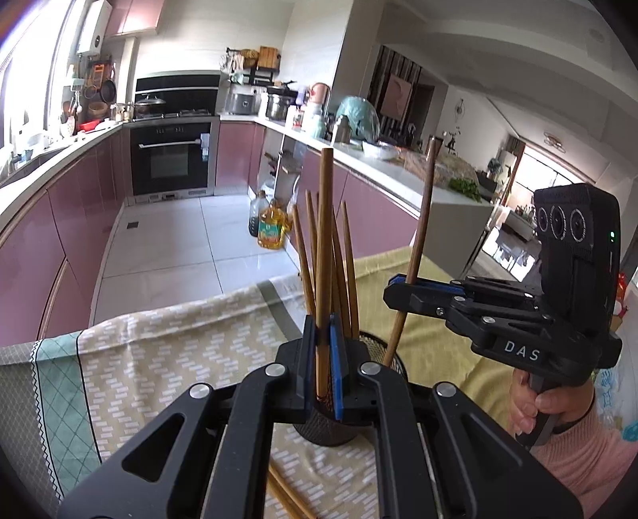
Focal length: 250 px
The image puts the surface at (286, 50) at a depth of 189 cm.
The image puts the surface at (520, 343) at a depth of 8 cm.
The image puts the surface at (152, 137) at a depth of 154 cm.
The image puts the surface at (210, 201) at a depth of 210 cm.
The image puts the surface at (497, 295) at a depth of 14 cm.
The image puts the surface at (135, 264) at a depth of 126 cm.
